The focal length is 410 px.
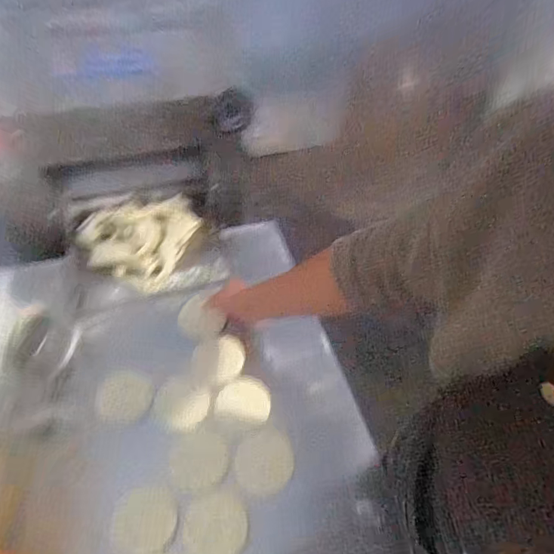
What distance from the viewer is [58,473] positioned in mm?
629

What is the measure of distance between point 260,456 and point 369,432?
19.5 cm

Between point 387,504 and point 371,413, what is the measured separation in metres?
0.144

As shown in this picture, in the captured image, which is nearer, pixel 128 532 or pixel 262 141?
pixel 128 532

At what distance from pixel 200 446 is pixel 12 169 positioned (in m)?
0.705

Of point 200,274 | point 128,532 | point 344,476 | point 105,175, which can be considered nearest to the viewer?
point 128,532

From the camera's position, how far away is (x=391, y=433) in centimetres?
70.8

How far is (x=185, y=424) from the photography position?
723 millimetres

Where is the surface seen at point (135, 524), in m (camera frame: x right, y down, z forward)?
(-0.217, 0.379, 0.627)

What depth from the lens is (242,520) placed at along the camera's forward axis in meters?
0.635

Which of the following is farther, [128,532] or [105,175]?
[105,175]

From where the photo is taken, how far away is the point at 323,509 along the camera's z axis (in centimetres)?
65.7

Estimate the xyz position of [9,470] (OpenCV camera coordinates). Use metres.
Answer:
(-0.396, 0.285, 0.604)

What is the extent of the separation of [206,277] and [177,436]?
0.341m

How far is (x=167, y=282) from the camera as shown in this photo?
2.867 ft

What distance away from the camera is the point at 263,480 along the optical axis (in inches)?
26.62

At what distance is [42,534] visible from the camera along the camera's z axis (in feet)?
1.932

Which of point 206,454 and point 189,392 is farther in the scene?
point 189,392

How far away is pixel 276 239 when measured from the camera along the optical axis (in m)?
0.913

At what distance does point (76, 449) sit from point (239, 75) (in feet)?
2.378

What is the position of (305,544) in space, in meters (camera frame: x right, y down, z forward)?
(0.045, 0.411, 0.629)

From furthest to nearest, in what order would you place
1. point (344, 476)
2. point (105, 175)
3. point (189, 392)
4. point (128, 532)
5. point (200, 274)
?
point (105, 175), point (200, 274), point (189, 392), point (344, 476), point (128, 532)

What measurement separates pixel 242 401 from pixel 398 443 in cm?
28.0
